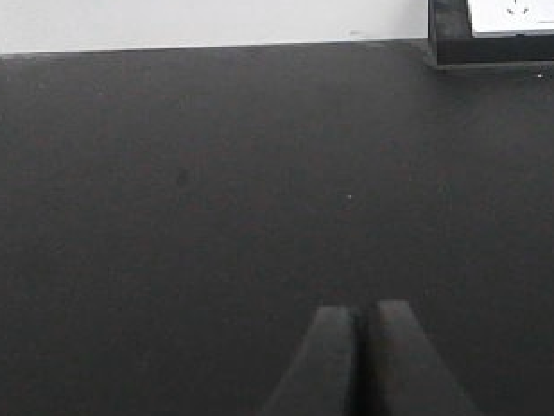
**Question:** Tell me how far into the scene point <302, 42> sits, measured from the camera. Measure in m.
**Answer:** 0.85

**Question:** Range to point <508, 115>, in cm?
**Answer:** 65

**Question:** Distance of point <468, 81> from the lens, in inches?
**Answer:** 28

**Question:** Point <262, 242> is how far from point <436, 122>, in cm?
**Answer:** 21

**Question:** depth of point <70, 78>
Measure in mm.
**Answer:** 792

